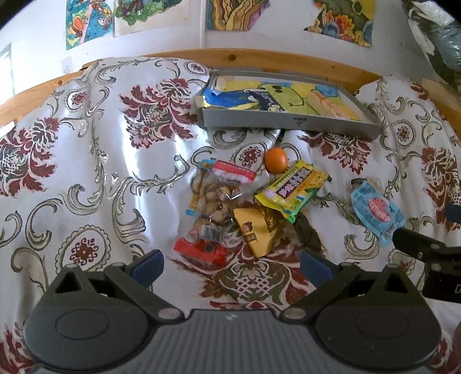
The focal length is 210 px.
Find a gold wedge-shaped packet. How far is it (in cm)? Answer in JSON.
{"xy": [255, 232], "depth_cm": 23.6}
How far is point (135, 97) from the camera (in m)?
0.334
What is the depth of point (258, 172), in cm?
29.7
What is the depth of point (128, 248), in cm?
19.4
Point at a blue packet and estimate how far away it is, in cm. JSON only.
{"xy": [377, 211], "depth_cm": 24.2}
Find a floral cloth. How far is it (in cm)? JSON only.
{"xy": [101, 173], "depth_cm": 25.3}
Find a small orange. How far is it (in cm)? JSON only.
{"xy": [276, 160], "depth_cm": 28.4}
